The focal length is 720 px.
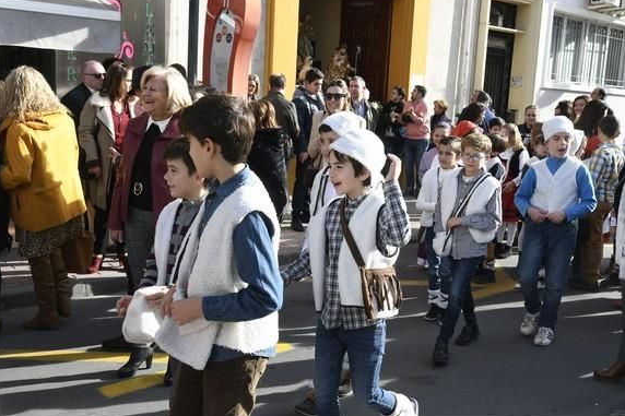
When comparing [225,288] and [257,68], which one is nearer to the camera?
[225,288]

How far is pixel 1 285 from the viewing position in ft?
20.1

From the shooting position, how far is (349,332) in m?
3.41

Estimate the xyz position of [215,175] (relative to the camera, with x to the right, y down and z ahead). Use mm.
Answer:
(-358, -121, 2682)

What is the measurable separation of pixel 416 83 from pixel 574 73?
19.1 ft

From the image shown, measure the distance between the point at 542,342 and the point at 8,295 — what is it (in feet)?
14.1

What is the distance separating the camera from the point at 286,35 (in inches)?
432

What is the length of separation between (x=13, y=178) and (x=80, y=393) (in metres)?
1.68

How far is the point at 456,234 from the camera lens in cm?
523

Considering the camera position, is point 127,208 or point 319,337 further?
point 127,208

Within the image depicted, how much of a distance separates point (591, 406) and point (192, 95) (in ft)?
11.4

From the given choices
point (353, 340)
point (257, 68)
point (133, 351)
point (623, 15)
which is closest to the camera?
point (353, 340)

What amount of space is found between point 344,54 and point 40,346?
29.8 feet

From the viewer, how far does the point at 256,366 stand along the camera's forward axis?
2.76 m

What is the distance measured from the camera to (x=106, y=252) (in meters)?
7.57

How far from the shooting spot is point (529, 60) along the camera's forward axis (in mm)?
15373

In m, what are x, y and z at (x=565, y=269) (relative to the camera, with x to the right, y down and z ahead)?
(1.95, 0.47, 5.56)

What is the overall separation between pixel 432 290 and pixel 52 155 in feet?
10.6

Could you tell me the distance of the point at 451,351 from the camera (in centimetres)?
536

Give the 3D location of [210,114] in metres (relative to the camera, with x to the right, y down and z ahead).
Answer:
(-0.37, -0.34, 2.61)

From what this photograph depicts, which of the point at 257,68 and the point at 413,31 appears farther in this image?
the point at 413,31

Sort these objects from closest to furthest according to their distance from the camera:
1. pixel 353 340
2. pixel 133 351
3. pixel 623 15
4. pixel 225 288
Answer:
pixel 225 288, pixel 353 340, pixel 133 351, pixel 623 15

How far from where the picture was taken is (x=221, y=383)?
270cm
